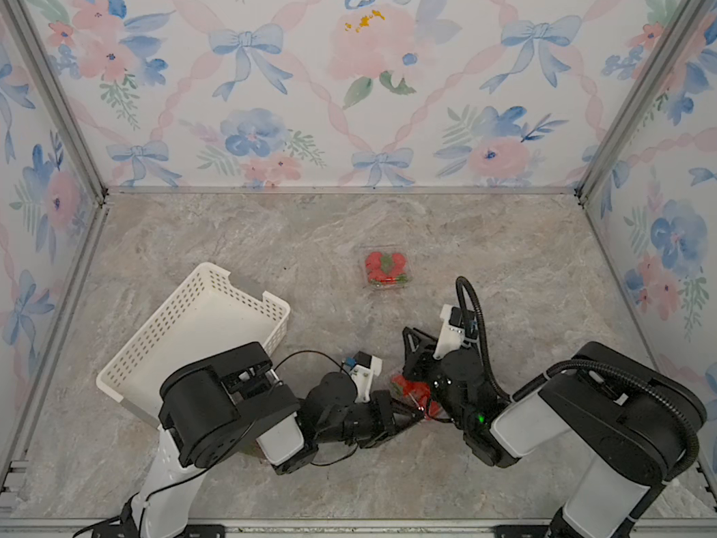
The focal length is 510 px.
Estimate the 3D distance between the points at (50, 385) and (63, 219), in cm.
37.0
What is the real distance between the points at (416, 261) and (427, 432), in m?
0.37
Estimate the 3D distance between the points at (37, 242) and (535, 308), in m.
1.01
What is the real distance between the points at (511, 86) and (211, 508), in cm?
96.9
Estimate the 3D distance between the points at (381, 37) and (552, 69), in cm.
35.6
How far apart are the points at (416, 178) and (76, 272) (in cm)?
82.3
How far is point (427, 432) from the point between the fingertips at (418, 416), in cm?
3.7
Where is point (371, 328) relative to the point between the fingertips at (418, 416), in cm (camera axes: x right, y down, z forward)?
-6.4, -12.5, 13.9
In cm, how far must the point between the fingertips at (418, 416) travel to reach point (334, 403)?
21.7
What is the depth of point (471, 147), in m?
1.19
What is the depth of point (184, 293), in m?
0.98
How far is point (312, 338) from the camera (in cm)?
98.6
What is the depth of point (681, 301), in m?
0.95
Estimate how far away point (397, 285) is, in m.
1.05
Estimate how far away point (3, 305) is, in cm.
91.4
